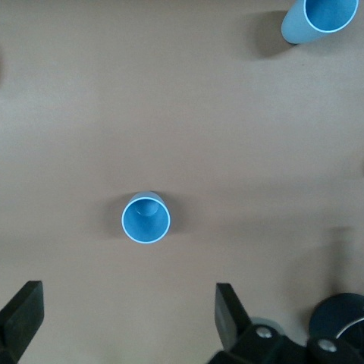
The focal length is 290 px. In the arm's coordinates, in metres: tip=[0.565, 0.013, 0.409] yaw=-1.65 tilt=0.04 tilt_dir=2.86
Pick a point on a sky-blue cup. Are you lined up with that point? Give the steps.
Sky-blue cup: pixel (146, 217)
Spot straight below the gripper: (145, 181)
Offset right in the picture ≈ 0.001 m
Offset up in the picture ≈ -0.071 m
Picture right, in the arm's axes = (cos(yaw), sin(yaw)) = (cos(-1.65), sin(-1.65)) = (-0.079, -0.997)
Picture up, in the arm's axes = (-sin(yaw), cos(yaw)) = (0.997, -0.079)
Move = offset right * picture right + offset up * picture up = 0.001 * (-0.079, -0.997) + (-0.071) * (0.997, -0.079) = (-0.071, 0.005) m
New position = tip + move = (0.565, 0.013) + (-0.071, 0.005) = (0.494, 0.018) m
Distance to move = sqrt((-0.071)^2 + 0.005^2) = 0.071 m
Lined up (within 0.02 m)? 0.071 >= 0.02, so no
